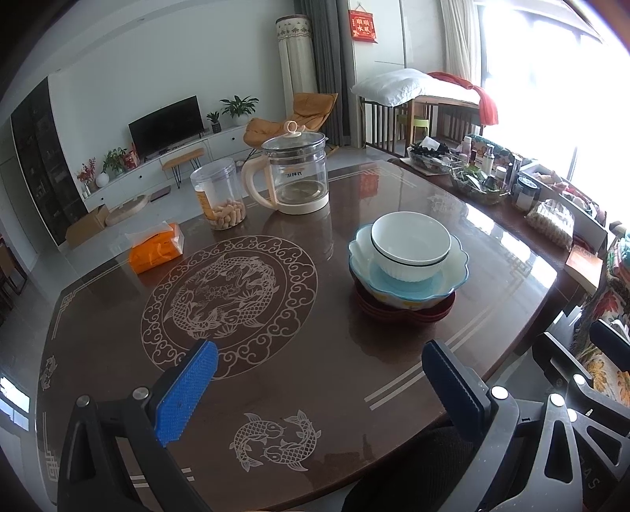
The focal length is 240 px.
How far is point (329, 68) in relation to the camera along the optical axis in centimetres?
191.6

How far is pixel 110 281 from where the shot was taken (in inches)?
19.06

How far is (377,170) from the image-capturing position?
30.00 inches

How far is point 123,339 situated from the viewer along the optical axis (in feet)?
1.169

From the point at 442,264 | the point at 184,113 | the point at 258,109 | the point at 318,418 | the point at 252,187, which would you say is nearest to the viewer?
the point at 318,418

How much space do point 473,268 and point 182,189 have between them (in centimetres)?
267.2

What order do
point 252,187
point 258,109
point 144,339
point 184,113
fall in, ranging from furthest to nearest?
1. point 258,109
2. point 184,113
3. point 252,187
4. point 144,339

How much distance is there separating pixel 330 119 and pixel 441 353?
2.824 metres

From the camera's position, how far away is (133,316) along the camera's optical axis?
397 mm

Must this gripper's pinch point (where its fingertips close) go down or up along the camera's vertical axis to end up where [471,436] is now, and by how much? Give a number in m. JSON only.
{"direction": "down", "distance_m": 0.024}

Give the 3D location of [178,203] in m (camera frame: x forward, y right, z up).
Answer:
(1.968, -1.328, 0.641)

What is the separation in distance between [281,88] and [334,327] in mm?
3089

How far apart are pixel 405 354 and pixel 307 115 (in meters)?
2.384

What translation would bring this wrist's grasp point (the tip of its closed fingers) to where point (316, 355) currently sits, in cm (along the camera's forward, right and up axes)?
(19.6, -0.3, -8.4)

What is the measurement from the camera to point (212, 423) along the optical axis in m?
0.257

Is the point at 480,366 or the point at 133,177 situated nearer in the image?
the point at 480,366

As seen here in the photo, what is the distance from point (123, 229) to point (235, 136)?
5.309 feet

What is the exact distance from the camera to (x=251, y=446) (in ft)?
0.779

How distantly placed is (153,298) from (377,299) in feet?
1.462

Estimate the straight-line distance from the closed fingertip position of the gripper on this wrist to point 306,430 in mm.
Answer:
202

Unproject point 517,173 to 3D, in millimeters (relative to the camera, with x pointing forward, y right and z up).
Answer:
(678, 807, 398)

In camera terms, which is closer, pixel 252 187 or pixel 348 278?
pixel 348 278

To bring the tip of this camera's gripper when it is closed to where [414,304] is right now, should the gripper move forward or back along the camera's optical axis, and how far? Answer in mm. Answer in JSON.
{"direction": "forward", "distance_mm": 155}

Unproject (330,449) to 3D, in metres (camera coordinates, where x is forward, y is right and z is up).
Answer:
(0.231, 0.014, -0.213)

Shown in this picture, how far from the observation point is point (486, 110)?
1693 millimetres

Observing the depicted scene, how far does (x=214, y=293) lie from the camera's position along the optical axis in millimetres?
427

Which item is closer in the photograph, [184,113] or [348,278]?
[348,278]
